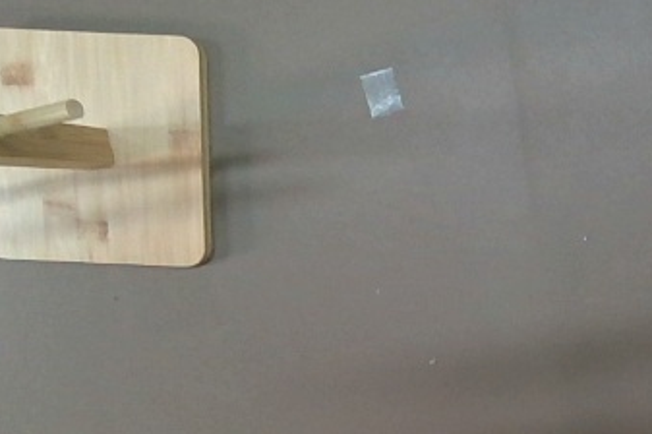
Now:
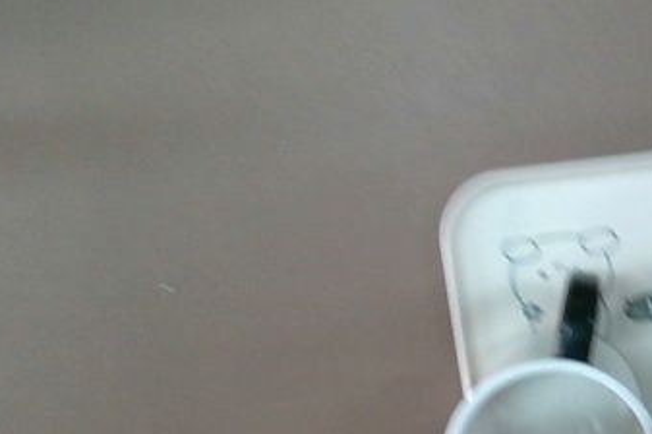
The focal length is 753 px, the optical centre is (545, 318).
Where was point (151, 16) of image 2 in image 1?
[597, 37]
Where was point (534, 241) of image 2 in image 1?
out of view
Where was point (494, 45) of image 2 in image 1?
out of view
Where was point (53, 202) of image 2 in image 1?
[505, 174]
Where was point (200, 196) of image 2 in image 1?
[619, 169]
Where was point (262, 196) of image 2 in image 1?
out of view
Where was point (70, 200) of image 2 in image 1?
[519, 172]
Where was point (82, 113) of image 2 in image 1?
[536, 107]
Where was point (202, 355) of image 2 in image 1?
[608, 291]
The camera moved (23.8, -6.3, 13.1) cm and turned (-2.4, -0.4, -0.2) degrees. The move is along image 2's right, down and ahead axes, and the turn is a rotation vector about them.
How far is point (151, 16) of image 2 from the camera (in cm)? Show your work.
Match in image 1: (597, 37)
Lens distortion: small
Corrected for the turn = (597, 37) rotated by (2.4, 0.4, 0.2) degrees = (604, 1)
Disparity in x = 604 - 151 = 453 px
Pixels from centre = 604 - 545 = 59 px
Depth = (focal length * move right - pixels from centre * move ahead) / disparity = (753 * 23.8 - 59 * 13.1) / 453 = (17921.4 - 772.9) / 453 = 17148.5 / 453 = 37.9 cm
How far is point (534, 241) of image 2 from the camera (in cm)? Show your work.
Match in image 1: out of view, so can't triangulate
Estimated depth ~ 39.0 cm
